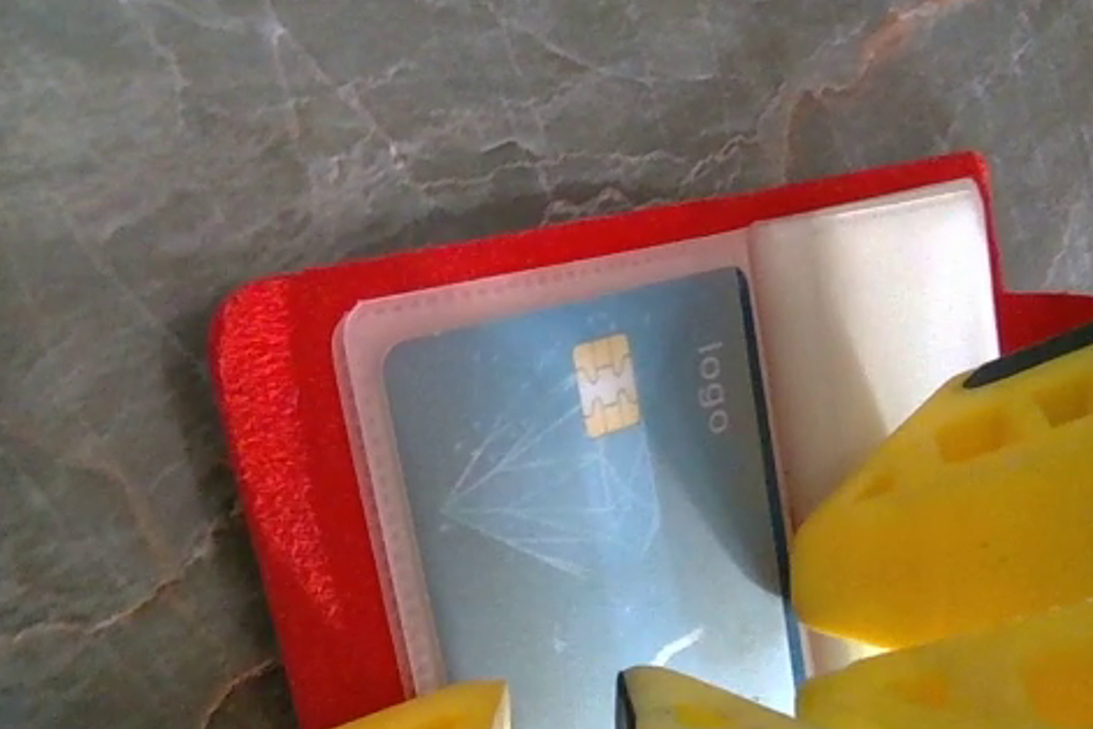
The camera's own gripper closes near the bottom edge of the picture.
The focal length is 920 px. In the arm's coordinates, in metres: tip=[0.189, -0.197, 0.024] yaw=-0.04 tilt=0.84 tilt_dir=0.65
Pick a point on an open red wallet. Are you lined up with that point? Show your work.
Open red wallet: pixel (274, 495)
Going straight down, the gripper lands at: (525, 704)
Error right in the image ≈ -0.028 m
Error up in the image ≈ 0.024 m
Image right, in the arm's axes = (cos(yaw), sin(yaw)) = (cos(-0.04), sin(-0.04)) = (0.999, -0.040)
Image up, in the arm's axes = (-sin(yaw), cos(yaw)) = (0.040, 0.999)
Move = error right · image right + error up · image up = -0.028 · (0.999, -0.040) + 0.024 · (0.040, 0.999) = (-0.027, 0.025) m
Target = tip + move = (0.189, -0.197) + (-0.027, 0.025) = (0.162, -0.172) m
Distance to move = √((-0.027)² + 0.025²) = 0.037 m
Lined up (within 0.02 m)? 0.037 ≥ 0.02, so no
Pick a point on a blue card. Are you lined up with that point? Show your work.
Blue card: pixel (565, 495)
Going straight down, the gripper lands at: (525, 704)
Error right in the image ≈ 0.005 m
Error up in the image ≈ 0.022 m
Image right, in the arm's axes = (cos(yaw), sin(yaw)) = (cos(-0.04), sin(-0.04)) = (0.999, -0.040)
Image up, in the arm's axes = (-sin(yaw), cos(yaw)) = (0.040, 0.999)
Move = error right · image right + error up · image up = 0.005 · (0.999, -0.040) + 0.022 · (0.040, 0.999) = (0.006, 0.022) m
Target = tip + move = (0.189, -0.197) + (0.006, 0.022) = (0.195, -0.175) m
Distance to move = √(0.006² + 0.022²) = 0.023 m
Lined up (within 0.02 m)? 0.023 ≥ 0.02, so no
